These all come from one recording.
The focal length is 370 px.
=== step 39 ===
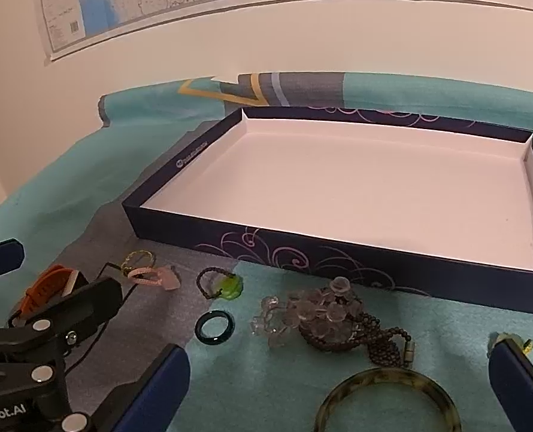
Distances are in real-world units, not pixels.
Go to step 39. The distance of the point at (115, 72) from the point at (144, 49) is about 4 inches.
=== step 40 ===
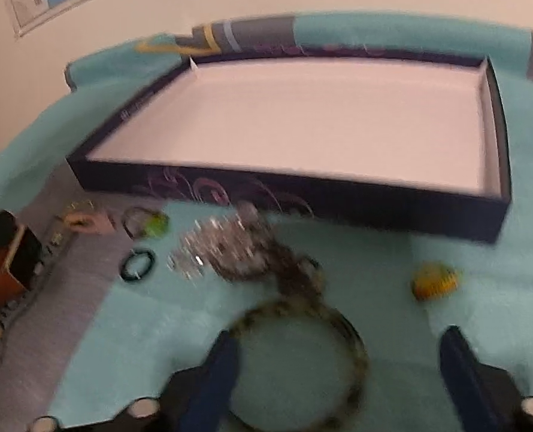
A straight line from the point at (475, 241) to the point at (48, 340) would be 9 inches long.
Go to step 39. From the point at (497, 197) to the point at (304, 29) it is 12 inches.
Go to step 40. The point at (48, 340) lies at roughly 7 inches from the camera.
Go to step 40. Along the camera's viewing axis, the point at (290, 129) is 10 inches out.
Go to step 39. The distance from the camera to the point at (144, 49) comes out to 21 inches.
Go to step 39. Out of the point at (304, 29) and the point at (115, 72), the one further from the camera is the point at (115, 72).
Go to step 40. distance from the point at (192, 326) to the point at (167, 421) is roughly 4 inches
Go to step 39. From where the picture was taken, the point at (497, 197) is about 9 inches away.
